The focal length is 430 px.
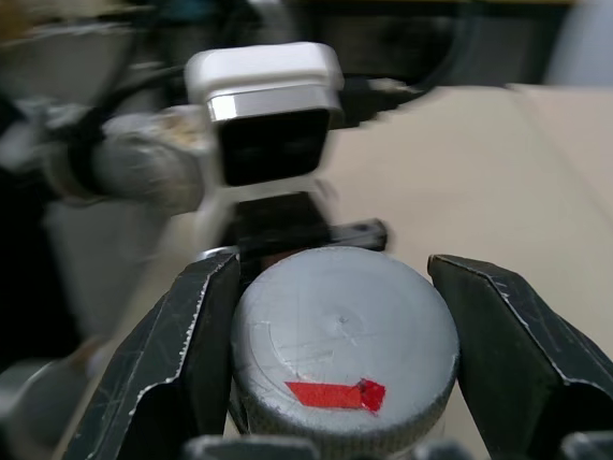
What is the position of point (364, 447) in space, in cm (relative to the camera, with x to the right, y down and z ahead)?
(0.9, 3.5, 6.8)

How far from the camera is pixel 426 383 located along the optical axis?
7.4 centimetres

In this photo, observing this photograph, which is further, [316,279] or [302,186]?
[302,186]

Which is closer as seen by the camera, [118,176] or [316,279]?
[316,279]

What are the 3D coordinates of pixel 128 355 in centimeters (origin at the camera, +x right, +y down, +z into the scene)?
(-2.6, 1.9, 6.2)

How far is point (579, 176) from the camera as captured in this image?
42.4 centimetres

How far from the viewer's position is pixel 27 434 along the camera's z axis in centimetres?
32.3

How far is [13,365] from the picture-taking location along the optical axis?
0.359 metres

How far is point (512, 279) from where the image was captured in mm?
77

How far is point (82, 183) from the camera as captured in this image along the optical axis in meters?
0.299

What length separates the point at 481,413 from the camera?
76 millimetres

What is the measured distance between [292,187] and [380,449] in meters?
0.119

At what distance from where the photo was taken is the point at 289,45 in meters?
0.141

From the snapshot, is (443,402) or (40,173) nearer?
(443,402)

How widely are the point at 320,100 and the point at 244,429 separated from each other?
9.7cm

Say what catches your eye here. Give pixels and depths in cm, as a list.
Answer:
- lid (343, 348): 7.9 cm

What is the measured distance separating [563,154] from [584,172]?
40mm
